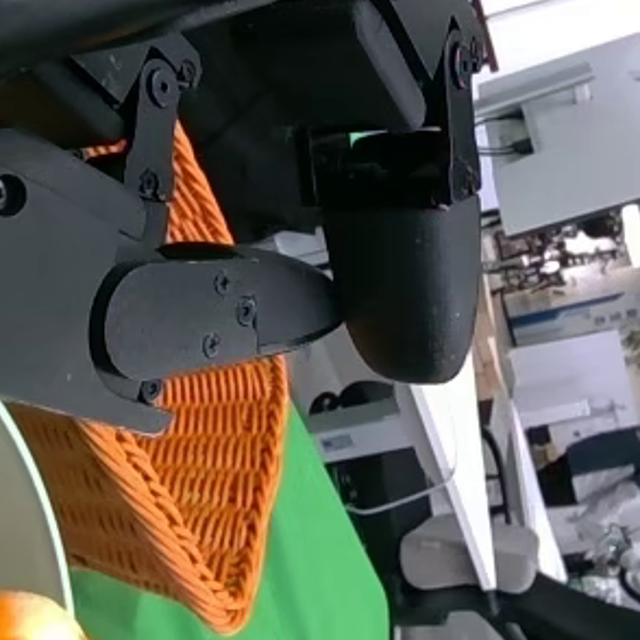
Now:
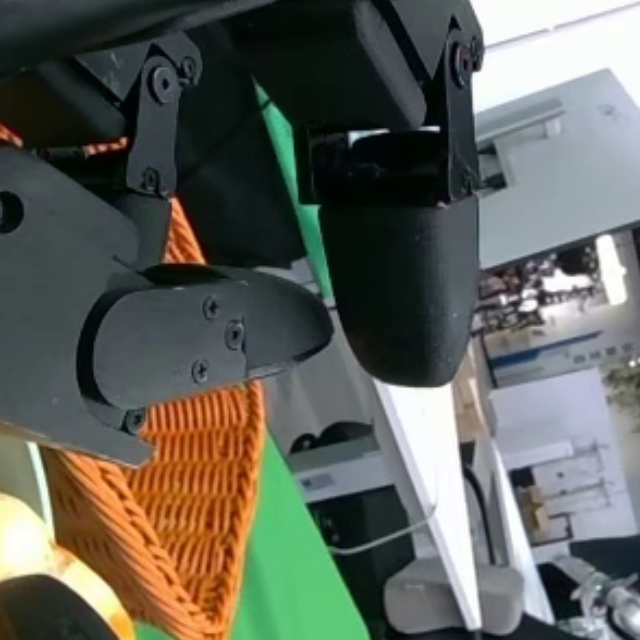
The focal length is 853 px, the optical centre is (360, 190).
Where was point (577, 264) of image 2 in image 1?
[601, 227]
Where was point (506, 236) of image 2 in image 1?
[529, 203]
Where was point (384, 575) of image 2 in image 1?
[400, 531]
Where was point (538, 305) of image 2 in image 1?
[560, 267]
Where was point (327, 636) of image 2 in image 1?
[345, 599]
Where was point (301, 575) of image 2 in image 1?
[321, 540]
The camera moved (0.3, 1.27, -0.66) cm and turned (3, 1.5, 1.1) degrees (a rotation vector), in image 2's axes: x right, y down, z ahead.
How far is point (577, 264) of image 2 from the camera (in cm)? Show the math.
In image 1: (601, 227)
Lens distortion: small
Corrected for the turn = (601, 227) rotated by (-3, -1.5, -1.1) degrees = (579, 267)
Parallax in y = 267 - 264 = 3 px, too small to triangulate
Depth: about 468.9 cm
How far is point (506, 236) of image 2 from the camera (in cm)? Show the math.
In image 1: (529, 203)
Lens distortion: small
Corrected for the turn = (529, 203) rotated by (-3, -1.5, -1.1) degrees = (507, 245)
Parallax in y = 245 - 236 = 9 px, too small to triangulate
Depth: about 133.7 cm
